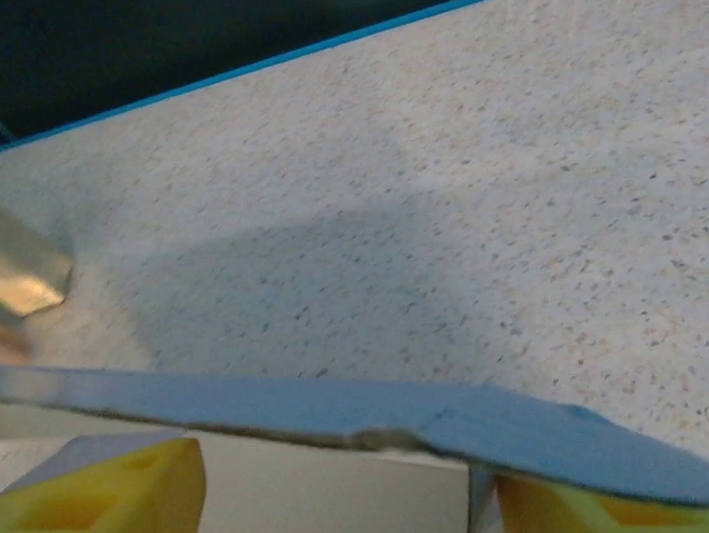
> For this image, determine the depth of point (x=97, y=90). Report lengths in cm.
Roughly 45.8 centimetres.
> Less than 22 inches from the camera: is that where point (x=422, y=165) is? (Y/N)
Y.
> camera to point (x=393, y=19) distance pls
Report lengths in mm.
Roughly 422 millimetres.
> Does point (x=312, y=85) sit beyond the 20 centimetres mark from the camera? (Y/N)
Y.
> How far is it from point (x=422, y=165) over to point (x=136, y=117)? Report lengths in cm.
Roughly 27.8 centimetres.
